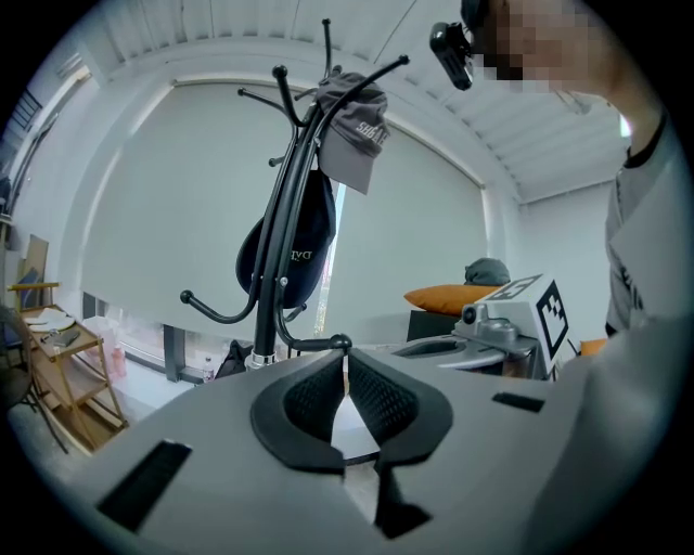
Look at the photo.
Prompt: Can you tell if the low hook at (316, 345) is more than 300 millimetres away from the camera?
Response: no

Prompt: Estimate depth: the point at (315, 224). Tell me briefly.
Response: Depth: 289 millimetres.

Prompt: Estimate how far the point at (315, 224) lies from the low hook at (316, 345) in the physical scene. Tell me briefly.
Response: Around 211 millimetres.

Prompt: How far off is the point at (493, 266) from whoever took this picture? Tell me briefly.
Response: Looks like 542 millimetres.

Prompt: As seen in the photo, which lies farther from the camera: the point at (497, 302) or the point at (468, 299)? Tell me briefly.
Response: That would be the point at (468, 299).

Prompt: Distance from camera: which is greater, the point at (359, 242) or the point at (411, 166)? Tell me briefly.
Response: Farther: the point at (411, 166)

